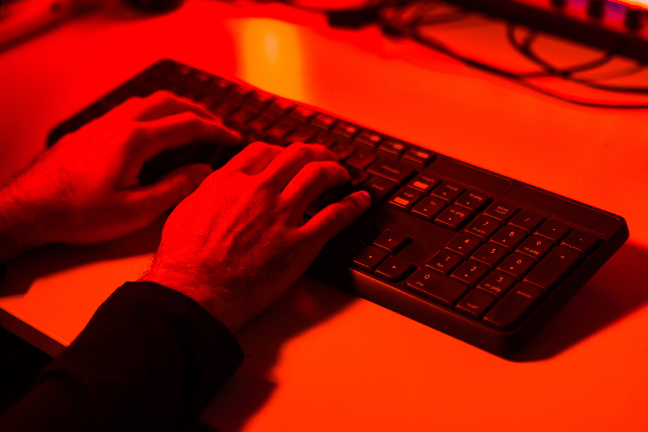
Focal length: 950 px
The surface at (x=324, y=176) closer than 90 cm to the lens? Answer: yes
Work out how far the keyboard key located at (x=514, y=306) is from the camera's viewpoint. Measure in cm. Round it. Tell me briefly. Answer: The depth is 53 cm.
Is the surface at (x=55, y=242) nearer to the camera than the surface at (x=186, y=338), or the other way round? Tell me briefly. Answer: The nearer one is the surface at (x=186, y=338).
Give me the depth of the arrow key located at (x=395, y=268). Measure in cm. Round it. Tell me briefly. Answer: Around 56 cm.
What's the distance from my viewpoint to the surface at (x=581, y=263)? Measure in cm. Round it. Tell me briefly. Answer: It's 55 cm away.
